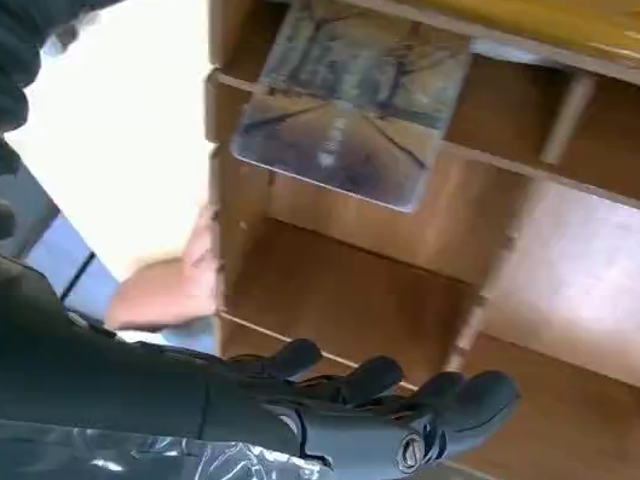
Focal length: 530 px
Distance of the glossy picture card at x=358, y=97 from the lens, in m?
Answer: 0.165 m
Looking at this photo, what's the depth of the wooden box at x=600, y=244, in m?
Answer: 0.201 m
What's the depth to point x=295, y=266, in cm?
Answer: 24.8 cm
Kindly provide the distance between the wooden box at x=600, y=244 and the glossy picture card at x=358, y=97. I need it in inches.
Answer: 4.6 in
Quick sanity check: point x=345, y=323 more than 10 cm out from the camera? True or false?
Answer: true
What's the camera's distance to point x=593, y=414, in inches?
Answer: 9.2 in
